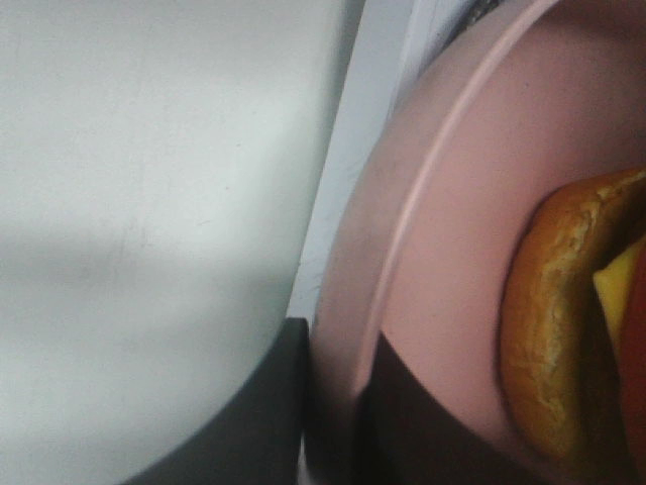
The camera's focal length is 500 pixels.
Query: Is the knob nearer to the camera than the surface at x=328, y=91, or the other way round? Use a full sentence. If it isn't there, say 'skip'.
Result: skip
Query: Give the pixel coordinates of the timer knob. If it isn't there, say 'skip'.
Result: skip
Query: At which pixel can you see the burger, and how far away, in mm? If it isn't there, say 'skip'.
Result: x=556, y=333, 153 mm
